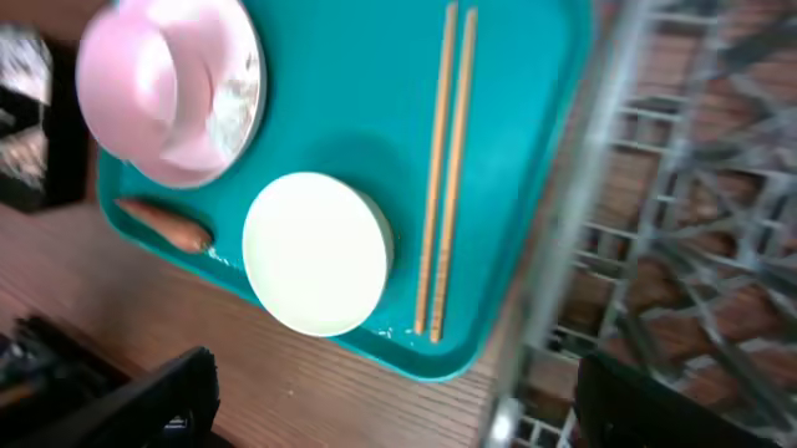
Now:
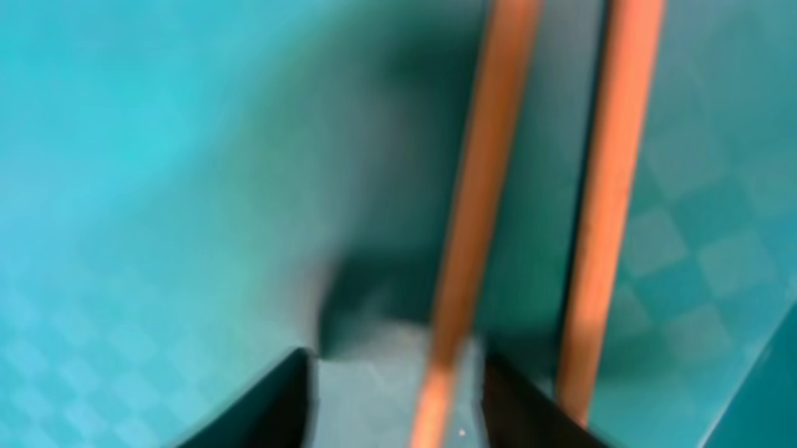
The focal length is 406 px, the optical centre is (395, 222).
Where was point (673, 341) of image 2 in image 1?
[480, 225]
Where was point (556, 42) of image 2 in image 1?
[446, 138]
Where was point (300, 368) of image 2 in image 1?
on the gripper
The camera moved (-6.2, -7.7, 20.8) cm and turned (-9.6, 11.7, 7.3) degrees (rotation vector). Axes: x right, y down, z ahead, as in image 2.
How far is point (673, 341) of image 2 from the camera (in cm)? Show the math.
In image 1: (480, 225)
Lens distortion: small
Without the rotation = (480, 225) rotated by (9.6, -11.7, -7.3) degrees = (392, 151)
Shift in x = 392 − 673 = -281 px
Pixels from centre = 392 − 395 = -3 px
Depth = (focal length × move right − pixels from centre × move ahead) / shift = (406 × (-6.2) − (-3) × 20.8) / (-281) = (-2517.2 − (-62.4)) / (-281) = -2454.8 / (-281) = 8.7 cm
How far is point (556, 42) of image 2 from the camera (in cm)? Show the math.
In image 1: (446, 138)
Lens distortion: small
Without the rotation = (446, 138) rotated by (9.6, -11.7, -7.3) degrees = (347, 63)
Shift in x = 347 − 556 = -209 px
Pixels from centre = 347 − 395 = -48 px
Depth = (focal length × move right − pixels from centre × move ahead) / shift = (406 × (-6.2) − (-48) × 20.8) / (-209) = (-2517.2 − (-998.4)) / (-209) = -1518.8 / (-209) = 7.3 cm
